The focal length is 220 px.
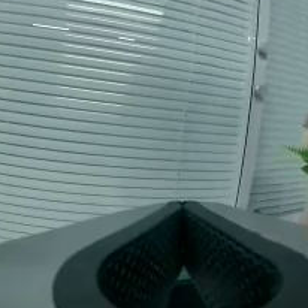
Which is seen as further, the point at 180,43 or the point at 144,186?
the point at 144,186

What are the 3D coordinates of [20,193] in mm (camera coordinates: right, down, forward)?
(-290, 96, 480)

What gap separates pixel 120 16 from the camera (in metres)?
0.42

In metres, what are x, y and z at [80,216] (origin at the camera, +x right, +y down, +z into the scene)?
(-0.165, 0.142, 0.516)

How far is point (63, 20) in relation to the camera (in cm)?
40.1

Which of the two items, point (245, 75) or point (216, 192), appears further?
point (216, 192)

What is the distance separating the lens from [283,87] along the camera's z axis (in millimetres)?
528

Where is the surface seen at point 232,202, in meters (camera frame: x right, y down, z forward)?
(0.201, 0.133, 0.582)

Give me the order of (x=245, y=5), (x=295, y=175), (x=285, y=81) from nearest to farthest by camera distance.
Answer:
(x=245, y=5) → (x=285, y=81) → (x=295, y=175)

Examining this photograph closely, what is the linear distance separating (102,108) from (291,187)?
568 mm

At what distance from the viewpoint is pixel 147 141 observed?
50.2 centimetres

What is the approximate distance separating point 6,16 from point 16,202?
0.39m

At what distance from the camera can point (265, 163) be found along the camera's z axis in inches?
22.54

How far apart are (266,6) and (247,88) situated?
0.738 ft

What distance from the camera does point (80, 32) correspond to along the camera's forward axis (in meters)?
0.41

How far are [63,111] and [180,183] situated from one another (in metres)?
0.30

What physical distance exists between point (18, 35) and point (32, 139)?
21.7cm

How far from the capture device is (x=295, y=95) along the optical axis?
0.54m

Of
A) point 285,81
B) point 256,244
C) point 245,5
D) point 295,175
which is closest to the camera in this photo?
point 256,244

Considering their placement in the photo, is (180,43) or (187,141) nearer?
(180,43)

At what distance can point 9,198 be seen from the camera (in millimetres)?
478

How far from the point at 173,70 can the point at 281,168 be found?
409 mm

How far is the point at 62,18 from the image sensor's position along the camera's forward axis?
15.74 inches
